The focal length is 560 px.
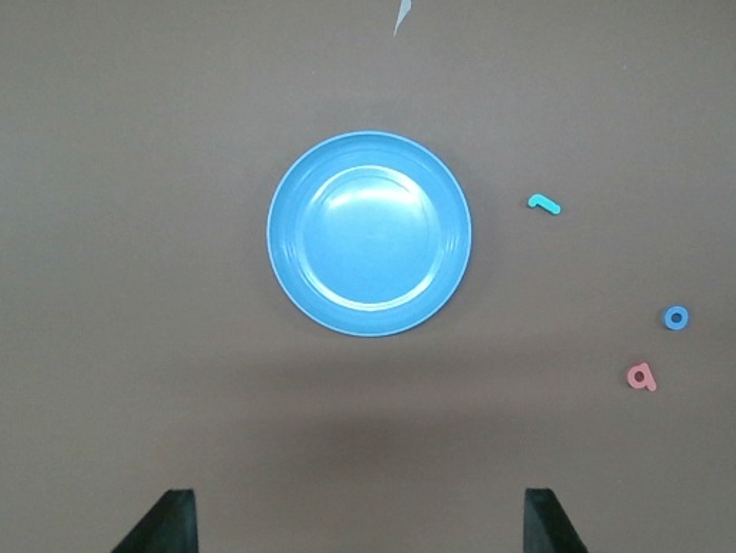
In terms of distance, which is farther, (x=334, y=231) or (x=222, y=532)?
(x=222, y=532)

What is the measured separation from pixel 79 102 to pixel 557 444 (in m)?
0.60

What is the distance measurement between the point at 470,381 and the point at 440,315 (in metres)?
0.08

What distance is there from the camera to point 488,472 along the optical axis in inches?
22.58

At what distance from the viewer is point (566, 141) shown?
21.43 inches

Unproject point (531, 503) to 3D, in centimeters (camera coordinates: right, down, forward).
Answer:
(4.1, 5.6, 13.4)

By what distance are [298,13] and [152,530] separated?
52.3 centimetres

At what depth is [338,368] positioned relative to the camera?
0.57 meters

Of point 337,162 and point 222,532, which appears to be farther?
point 222,532

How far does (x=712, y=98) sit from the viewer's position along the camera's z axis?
0.53 metres

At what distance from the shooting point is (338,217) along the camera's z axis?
0.56m

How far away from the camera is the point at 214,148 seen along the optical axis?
56.0 cm

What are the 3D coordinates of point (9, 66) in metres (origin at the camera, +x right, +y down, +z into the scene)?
(-0.350, -0.205, 0.563)

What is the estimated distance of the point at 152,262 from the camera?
1.877ft

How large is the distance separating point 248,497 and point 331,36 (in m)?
0.48

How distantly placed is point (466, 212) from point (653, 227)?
19.6 cm

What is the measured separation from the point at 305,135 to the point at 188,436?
333mm

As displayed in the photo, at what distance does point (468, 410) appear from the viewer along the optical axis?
0.57 metres

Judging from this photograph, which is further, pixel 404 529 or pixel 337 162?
pixel 404 529

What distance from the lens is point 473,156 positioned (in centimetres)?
55.0

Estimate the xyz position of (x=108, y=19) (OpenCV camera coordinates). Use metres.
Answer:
(-0.251, -0.249, 0.555)
